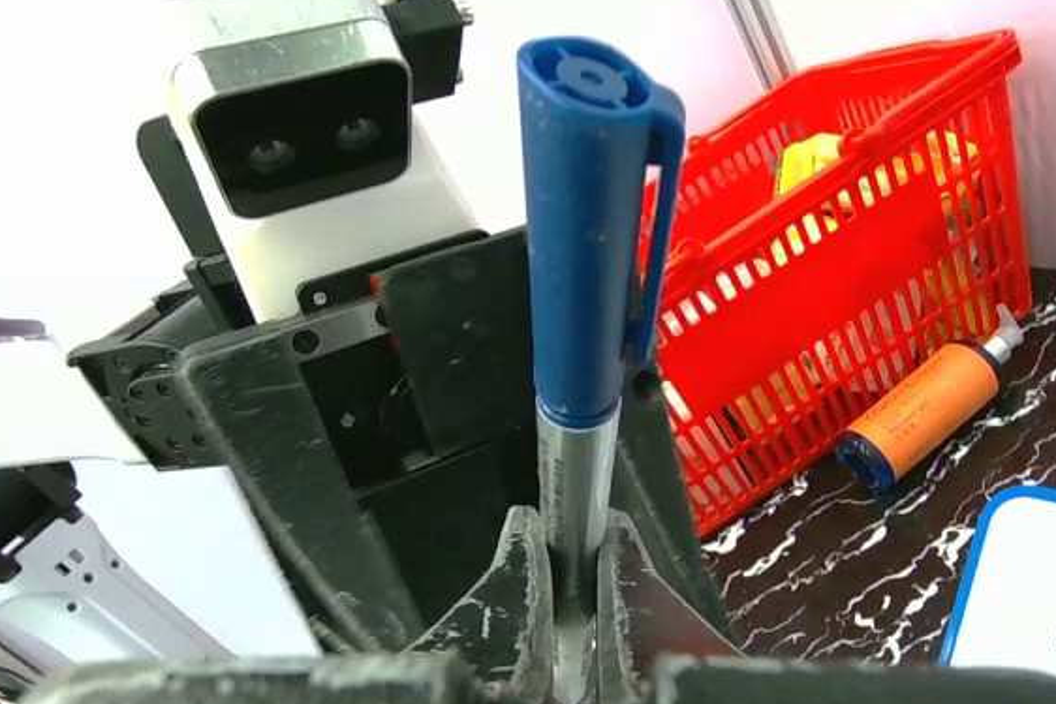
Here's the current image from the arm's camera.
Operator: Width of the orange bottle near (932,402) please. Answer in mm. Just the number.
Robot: 53
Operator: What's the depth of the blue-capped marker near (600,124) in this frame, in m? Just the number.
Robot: 0.062
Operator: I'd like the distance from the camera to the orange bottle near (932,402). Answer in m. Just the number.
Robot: 0.563
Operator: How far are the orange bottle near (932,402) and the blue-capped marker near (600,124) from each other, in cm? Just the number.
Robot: 56.6
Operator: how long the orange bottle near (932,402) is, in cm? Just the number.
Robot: 18.0
